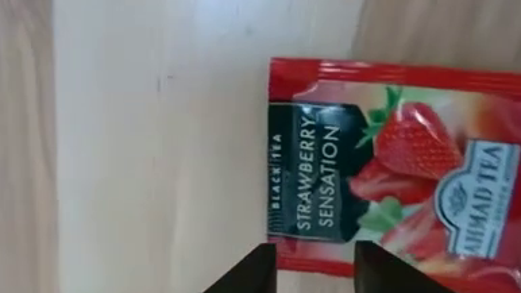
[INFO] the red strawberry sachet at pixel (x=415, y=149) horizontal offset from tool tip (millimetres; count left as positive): -27
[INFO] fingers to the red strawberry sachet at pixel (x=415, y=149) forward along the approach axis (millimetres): 18
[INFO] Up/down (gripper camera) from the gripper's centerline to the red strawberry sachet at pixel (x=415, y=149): up
